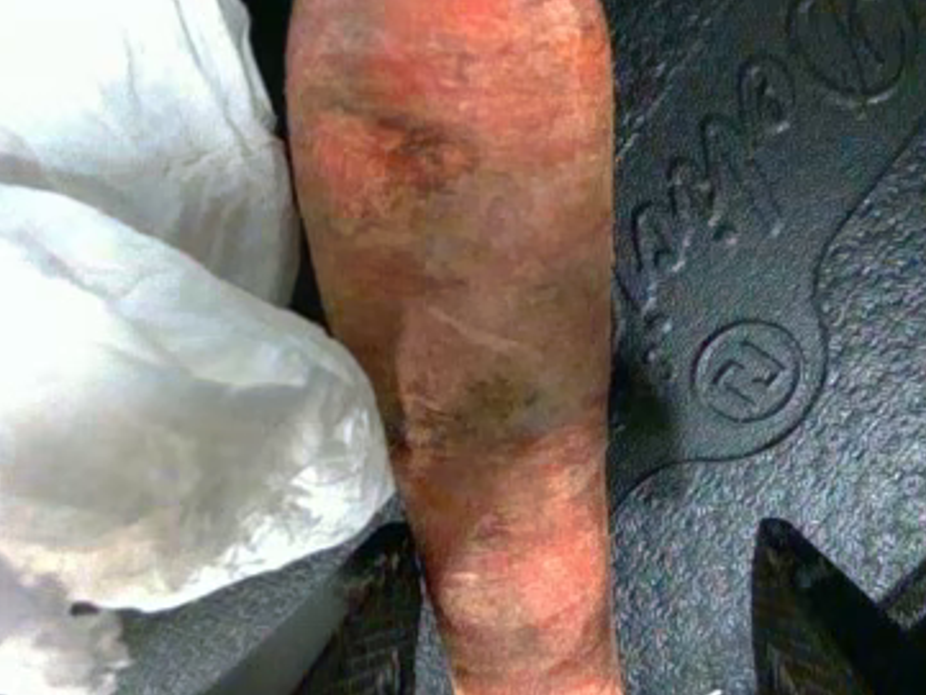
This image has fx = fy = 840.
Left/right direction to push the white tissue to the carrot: right.
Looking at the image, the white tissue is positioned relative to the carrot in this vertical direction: down.
